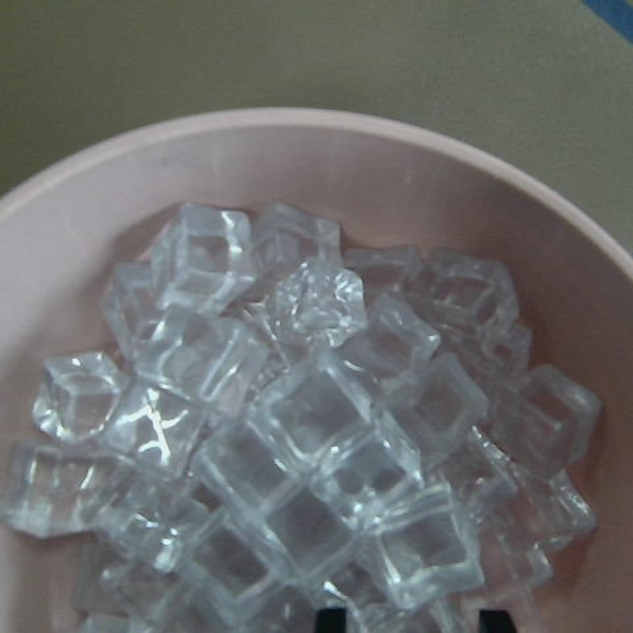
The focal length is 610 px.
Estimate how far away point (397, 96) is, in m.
0.219
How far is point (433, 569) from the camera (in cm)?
16.2
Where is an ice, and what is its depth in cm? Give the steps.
Location: (82, 385)
Edge pixels: (55, 437), (95, 352)
Apparent span = √((95 − 55)² + (437 − 352)²) = 94 px
Real span ≈ 2.6 cm
Distance = focal length × real span ÷ apparent span = 610 × 2.6 ÷ 94 = 16.9 cm
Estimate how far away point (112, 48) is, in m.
0.217
